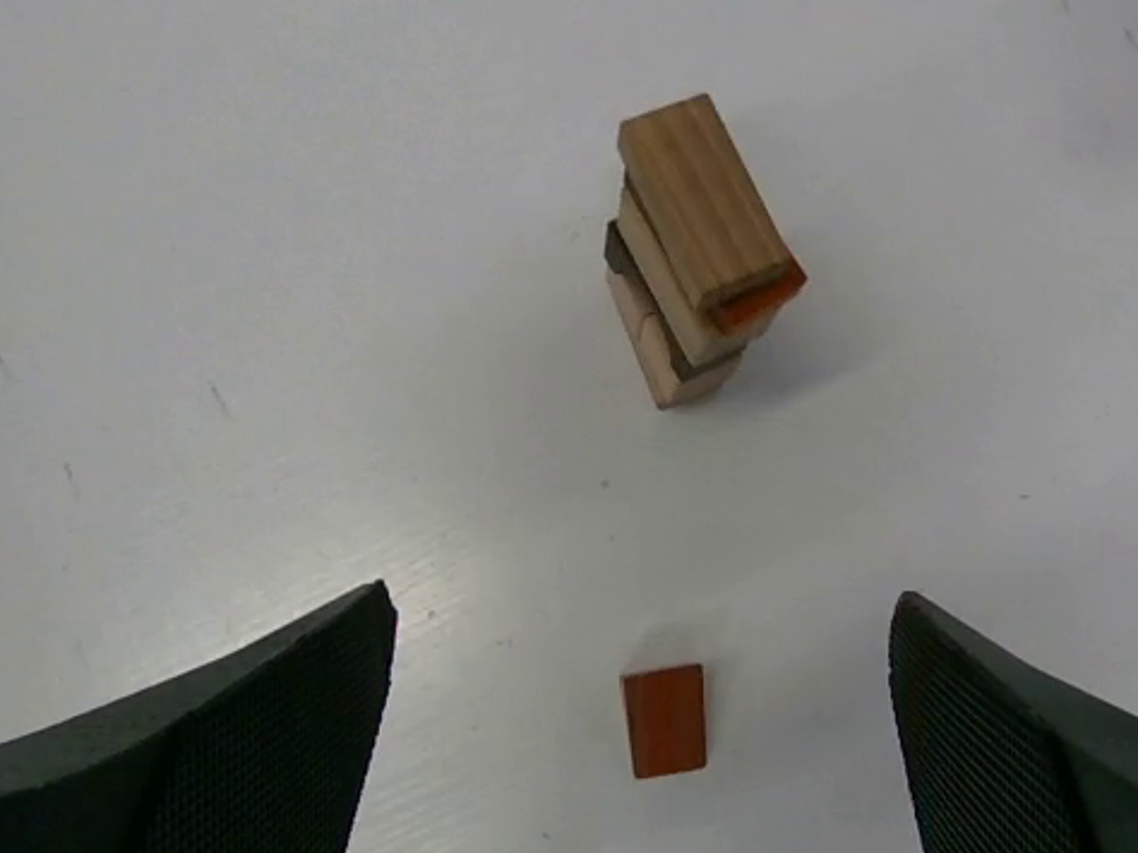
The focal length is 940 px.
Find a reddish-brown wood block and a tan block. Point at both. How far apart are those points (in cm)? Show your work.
Reddish-brown wood block: pixel (663, 700), depth ≈ 36.7 cm
Tan block: pixel (707, 210), depth ≈ 27.5 cm
Gap in the image plane ≈ 16.4 cm
Depth gap = 36.7 − 27.5 = 9.2 cm
Straight-line distance = √(gap in the image plane² + depth gap²) = √(16.4² + 9.2²) = 18.8 cm
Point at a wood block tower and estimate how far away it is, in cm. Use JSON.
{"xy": [702, 267], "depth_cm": 27.3}
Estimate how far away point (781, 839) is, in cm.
37.9
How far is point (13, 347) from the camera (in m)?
0.38
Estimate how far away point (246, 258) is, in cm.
39.1
